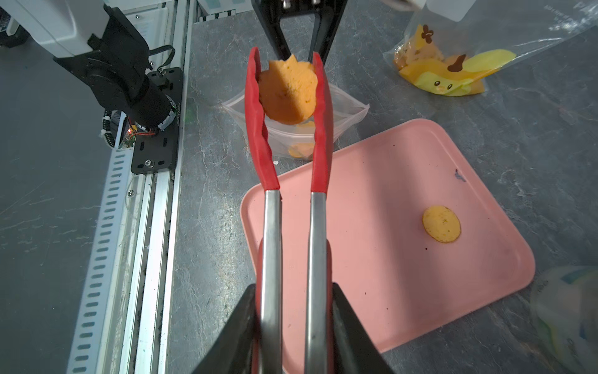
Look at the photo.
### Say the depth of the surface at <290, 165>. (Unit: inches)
12.4

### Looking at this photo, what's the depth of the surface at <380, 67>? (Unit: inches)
14.1

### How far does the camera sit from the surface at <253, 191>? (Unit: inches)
11.7

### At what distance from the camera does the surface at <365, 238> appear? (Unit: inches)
10.5

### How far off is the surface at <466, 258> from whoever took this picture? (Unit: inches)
9.8

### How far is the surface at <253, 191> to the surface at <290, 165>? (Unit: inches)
2.6

